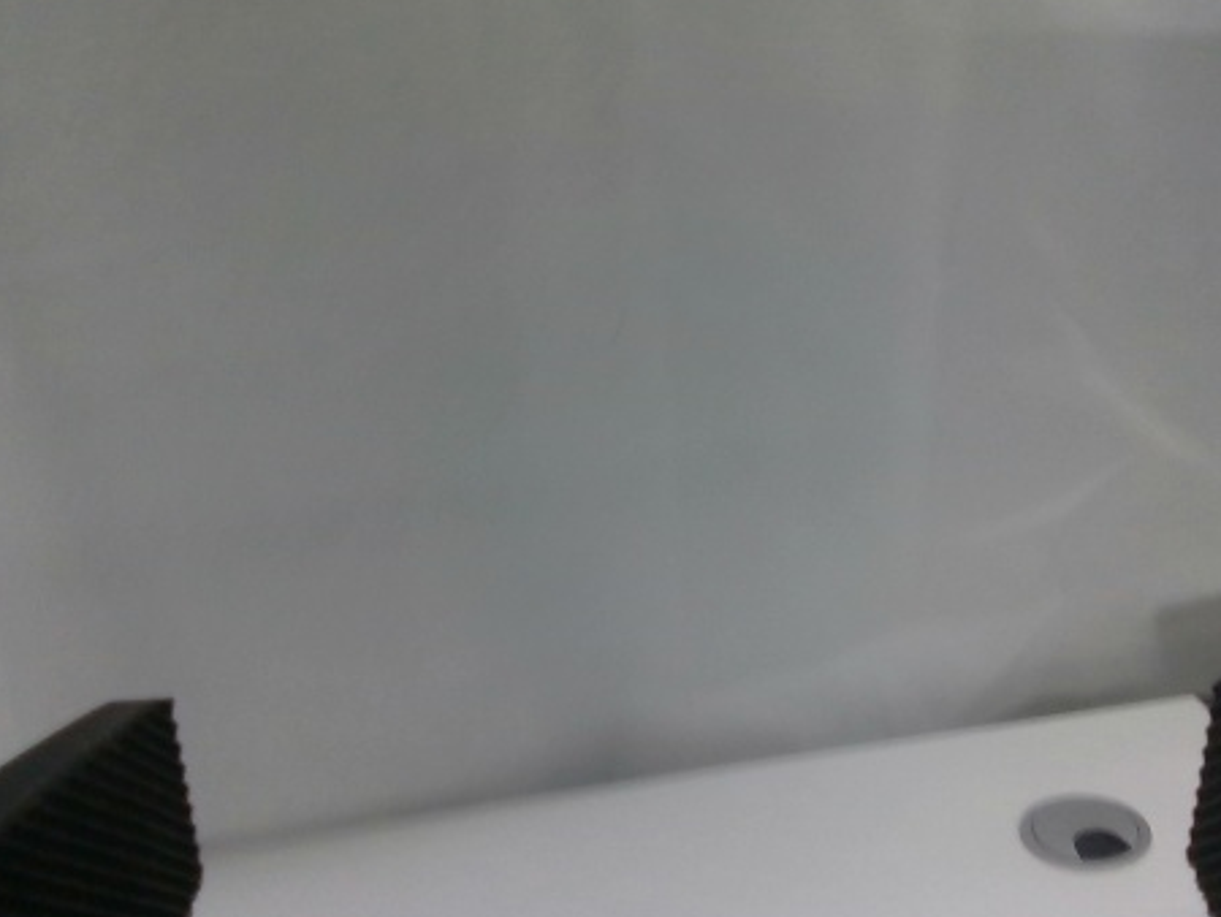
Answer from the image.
Let's figure out how wide the round grey grommet located at (1083, 831) is. I need it in m.
0.056
How far away does the round grey grommet located at (1083, 831) sit from the point where this was shot (m)?
0.559
